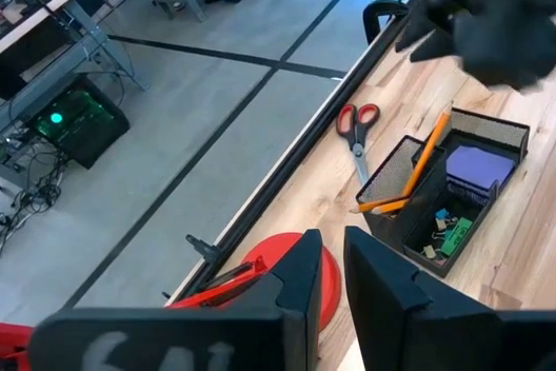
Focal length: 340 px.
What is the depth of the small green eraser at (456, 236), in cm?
41.3
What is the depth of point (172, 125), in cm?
239.6
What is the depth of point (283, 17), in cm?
274.1
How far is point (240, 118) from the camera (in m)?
2.16
